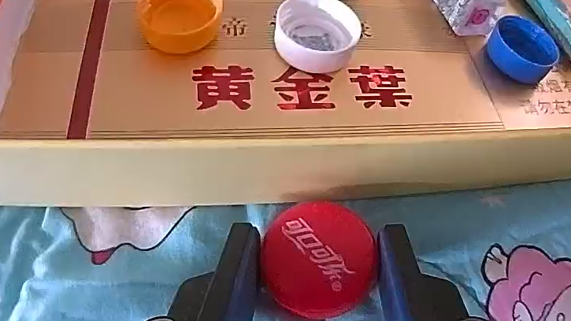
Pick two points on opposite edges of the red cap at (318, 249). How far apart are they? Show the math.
True size ~ 3.0 cm
Endpoints: (318, 201), (318, 319)
Size in the image = 319 - 201 = 118 px
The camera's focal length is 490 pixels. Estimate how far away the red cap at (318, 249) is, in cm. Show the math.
Distance from the camera = focal length * true size / size in the image = 490 * 3.0 / 118 = 12.5 cm
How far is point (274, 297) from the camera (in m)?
0.116
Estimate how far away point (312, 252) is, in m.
0.116
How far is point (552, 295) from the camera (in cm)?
13.3
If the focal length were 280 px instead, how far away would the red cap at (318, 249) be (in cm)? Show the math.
Distance from the camera = focal length * true size / size in the image = 280 * 3.0 / 118 = 7.1 cm
